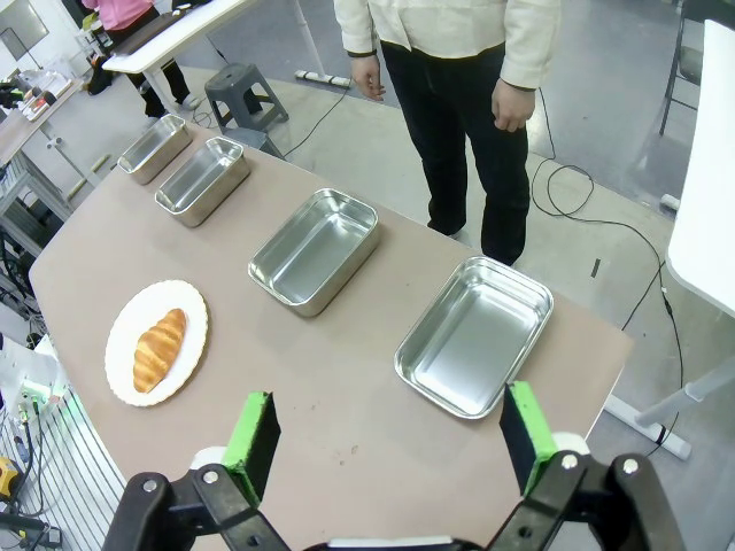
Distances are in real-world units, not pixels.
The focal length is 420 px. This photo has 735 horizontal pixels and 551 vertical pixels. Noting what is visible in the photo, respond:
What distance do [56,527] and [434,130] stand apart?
4.702 ft

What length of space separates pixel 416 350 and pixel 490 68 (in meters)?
0.64

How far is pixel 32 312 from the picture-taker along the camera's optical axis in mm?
1935

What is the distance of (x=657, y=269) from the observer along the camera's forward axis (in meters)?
1.37

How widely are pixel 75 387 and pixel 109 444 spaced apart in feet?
0.54

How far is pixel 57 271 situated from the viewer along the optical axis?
2.655 ft

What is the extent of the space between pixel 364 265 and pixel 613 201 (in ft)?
4.84

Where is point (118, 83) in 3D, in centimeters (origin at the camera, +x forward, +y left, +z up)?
(366.2, 280.4, 226.5)

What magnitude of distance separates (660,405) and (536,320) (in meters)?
0.75

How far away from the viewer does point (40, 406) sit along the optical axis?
767 millimetres

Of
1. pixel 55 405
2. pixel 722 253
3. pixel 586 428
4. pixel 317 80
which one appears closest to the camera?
pixel 586 428

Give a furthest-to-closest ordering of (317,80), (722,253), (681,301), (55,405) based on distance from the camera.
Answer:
(317,80), (681,301), (55,405), (722,253)

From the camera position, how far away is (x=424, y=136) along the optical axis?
1.17 meters

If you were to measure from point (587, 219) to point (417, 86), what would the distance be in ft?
3.35

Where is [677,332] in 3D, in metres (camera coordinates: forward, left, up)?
(1.232, -1.150, -0.178)

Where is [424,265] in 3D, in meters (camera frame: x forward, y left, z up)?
(0.578, -0.079, 0.027)

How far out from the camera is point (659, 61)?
1.96 metres

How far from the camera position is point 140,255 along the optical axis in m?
0.74

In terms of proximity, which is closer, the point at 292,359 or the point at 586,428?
the point at 586,428

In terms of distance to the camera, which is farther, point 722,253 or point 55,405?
point 55,405

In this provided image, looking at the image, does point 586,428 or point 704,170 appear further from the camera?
point 704,170

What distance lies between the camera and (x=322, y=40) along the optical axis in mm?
2813

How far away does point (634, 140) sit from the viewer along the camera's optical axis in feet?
5.55
